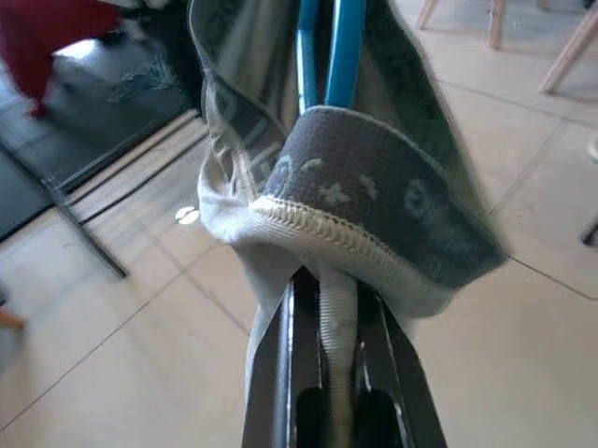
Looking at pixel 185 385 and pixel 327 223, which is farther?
pixel 185 385

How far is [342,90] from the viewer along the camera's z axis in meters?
0.090

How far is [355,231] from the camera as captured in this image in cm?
7.0

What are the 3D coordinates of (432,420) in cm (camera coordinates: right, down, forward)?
(2.1, 3.2, 6.3)

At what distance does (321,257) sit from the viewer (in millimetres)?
70

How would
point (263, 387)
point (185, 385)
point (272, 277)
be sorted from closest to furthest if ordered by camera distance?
point (263, 387)
point (272, 277)
point (185, 385)

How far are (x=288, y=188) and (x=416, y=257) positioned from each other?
34 mm

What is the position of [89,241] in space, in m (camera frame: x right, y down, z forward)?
(-0.577, 0.047, 1.023)

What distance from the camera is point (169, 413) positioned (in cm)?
81.2

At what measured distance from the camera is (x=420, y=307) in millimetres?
88

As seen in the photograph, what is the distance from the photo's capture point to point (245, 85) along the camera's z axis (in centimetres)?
14.1

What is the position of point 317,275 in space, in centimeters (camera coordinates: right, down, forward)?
(0.3, 1.0, 7.4)

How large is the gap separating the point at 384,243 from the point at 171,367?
3.015 feet

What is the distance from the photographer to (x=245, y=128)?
0.140 meters

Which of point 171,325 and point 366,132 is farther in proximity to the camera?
point 171,325

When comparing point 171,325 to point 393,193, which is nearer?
point 393,193

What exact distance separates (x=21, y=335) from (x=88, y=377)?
0.819 ft

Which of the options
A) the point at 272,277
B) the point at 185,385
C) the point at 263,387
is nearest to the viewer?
the point at 263,387

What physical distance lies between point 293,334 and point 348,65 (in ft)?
0.205

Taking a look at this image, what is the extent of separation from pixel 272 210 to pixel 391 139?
0.087 feet

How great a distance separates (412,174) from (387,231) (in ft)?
0.042

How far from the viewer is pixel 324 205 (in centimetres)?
7.0

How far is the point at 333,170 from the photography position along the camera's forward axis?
0.072m
